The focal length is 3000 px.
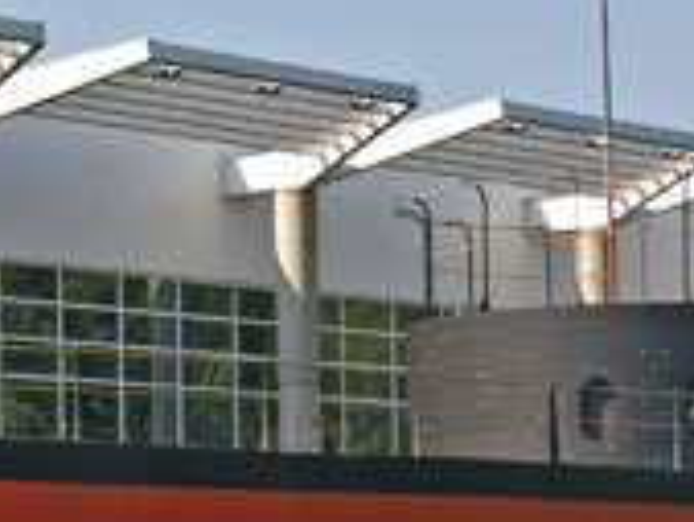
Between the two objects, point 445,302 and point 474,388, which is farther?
point 445,302

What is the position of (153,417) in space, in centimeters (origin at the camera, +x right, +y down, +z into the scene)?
(-171, 138, 2653)

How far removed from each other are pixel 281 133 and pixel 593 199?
7.27m

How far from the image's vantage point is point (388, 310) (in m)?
47.4

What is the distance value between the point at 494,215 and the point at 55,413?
75.1ft

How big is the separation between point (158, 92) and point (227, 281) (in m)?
5.38

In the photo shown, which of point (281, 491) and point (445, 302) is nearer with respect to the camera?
point (281, 491)

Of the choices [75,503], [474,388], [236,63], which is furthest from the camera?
[236,63]

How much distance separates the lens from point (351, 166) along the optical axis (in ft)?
143

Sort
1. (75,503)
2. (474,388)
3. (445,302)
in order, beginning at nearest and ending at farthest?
(75,503) → (474,388) → (445,302)

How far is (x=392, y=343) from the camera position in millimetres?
47452

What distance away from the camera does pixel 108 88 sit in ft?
129

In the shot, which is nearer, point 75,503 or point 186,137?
point 75,503

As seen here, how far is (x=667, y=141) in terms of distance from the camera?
4543 cm

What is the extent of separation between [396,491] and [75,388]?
313 centimetres

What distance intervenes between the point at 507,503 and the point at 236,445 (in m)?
2.83

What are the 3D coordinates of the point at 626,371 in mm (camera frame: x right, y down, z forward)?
(2924, 1165, 31664)

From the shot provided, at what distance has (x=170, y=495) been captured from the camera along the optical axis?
2572cm

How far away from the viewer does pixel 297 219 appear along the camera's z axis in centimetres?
4418

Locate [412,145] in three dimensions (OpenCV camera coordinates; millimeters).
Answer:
(940, -1650, 43328)

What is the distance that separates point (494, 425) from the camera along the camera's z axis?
103 ft

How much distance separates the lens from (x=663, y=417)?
31.5 metres

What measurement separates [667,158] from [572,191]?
84.2 inches
